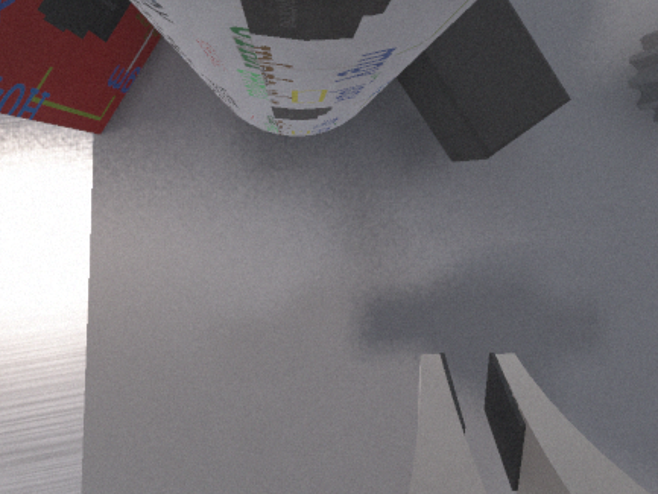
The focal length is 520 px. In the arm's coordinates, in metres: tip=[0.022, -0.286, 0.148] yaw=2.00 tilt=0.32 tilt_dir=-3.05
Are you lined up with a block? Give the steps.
Block: at (482, 81)
Going straight down, the gripper lands at: (397, 301)
Error right in the picture ≈ 0.016 m
Error up in the picture ≈ 0.062 m
Picture right, in the arm's axes = (cos(yaw), sin(yaw)) = (cos(2.00), sin(2.00)) = (-0.416, 0.909)
Picture up, in the arm's axes = (-sin(yaw), cos(yaw)) = (-0.909, -0.416)
Move = error right × picture right + error up × picture up = 0.016 × (-0.416, 0.909) + 0.062 × (-0.909, -0.416) = (-0.063, -0.011) m
Target = tip + move = (0.022, -0.286) + (-0.063, -0.011) = (-0.041, -0.297) m
Distance to move = √((-0.063)² + (-0.011)²) = 0.064 m
Lined up (within 0.02 m)? 0.064 ≥ 0.02, so no
